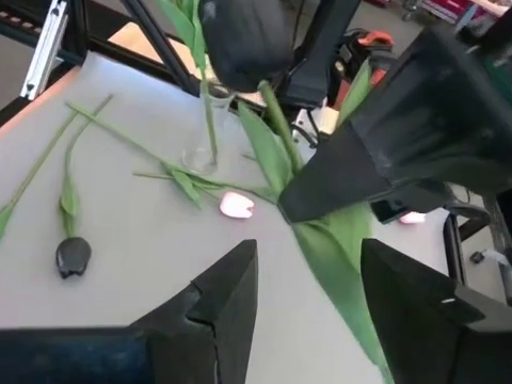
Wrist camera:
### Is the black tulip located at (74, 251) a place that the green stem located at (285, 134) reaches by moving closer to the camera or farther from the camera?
farther

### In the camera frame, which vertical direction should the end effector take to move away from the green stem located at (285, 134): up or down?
down

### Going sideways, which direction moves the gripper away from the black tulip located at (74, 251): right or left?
right

